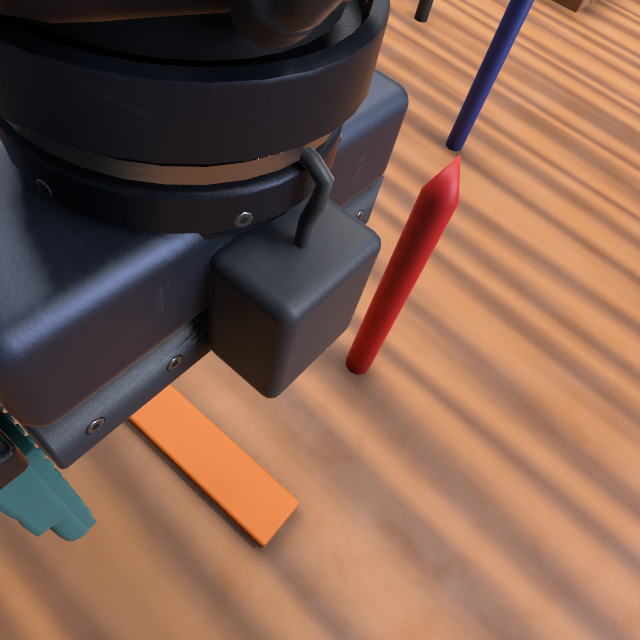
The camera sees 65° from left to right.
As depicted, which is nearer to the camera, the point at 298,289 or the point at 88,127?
the point at 88,127

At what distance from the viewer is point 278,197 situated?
85mm

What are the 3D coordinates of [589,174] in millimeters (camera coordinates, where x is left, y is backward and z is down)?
(-258, -480, -140)

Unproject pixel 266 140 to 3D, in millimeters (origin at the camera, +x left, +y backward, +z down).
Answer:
(7, -69, -25)

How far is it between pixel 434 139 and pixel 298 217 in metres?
0.41

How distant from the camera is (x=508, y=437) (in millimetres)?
305

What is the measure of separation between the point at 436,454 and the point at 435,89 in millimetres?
392

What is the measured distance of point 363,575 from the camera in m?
0.25

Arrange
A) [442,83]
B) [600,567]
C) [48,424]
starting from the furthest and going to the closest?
[442,83], [600,567], [48,424]

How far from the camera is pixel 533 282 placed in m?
0.38

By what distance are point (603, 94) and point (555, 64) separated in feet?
0.22

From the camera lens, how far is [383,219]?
0.39 m

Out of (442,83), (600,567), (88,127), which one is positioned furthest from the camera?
(442,83)

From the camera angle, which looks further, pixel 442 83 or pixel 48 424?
pixel 442 83

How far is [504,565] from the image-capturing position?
262 mm

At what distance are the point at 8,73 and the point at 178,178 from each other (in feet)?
0.08

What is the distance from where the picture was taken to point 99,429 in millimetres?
105

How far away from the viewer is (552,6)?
69.7 centimetres

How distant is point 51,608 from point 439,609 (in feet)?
0.58

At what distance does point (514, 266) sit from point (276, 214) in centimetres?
34.2

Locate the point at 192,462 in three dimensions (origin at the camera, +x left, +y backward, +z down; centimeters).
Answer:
(6.5, -25.4, 7.2)

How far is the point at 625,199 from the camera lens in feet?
1.53

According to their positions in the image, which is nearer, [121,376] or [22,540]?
[121,376]
